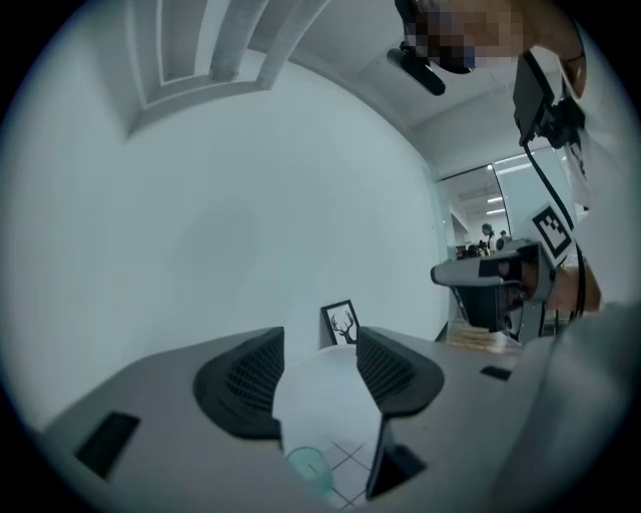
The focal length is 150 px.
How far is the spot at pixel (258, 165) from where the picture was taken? 476 mm
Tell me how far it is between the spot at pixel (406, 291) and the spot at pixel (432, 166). 1837 mm
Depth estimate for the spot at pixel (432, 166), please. 1561 mm
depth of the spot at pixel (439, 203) 1362 mm
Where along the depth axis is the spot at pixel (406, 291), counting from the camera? 869 mm
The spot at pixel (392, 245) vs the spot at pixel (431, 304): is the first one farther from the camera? nope
